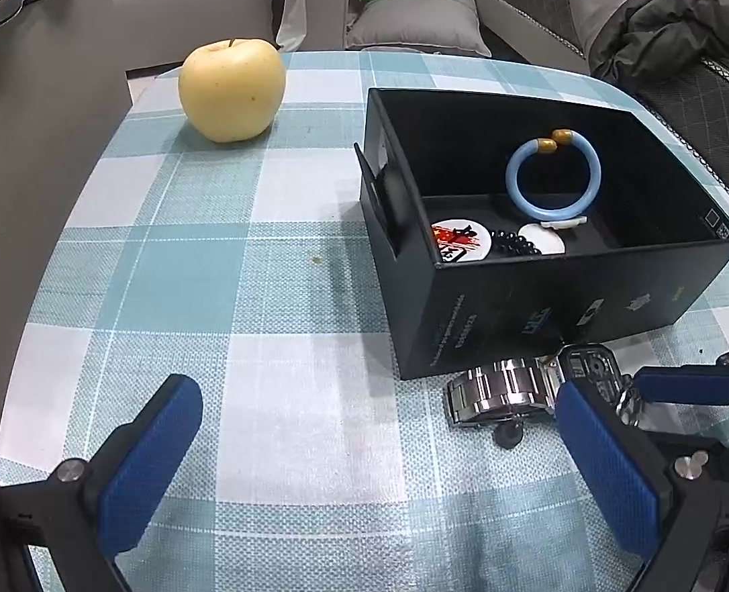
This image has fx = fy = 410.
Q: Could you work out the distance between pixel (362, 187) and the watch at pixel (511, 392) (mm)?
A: 147 millimeters
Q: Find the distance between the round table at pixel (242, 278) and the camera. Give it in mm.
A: 199 millimeters
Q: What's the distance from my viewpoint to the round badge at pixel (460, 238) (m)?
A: 0.201 meters
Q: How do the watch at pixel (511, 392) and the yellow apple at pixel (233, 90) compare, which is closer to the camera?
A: The watch
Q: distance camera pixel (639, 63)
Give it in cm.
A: 55.5 centimeters
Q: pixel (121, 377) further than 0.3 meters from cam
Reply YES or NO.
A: NO
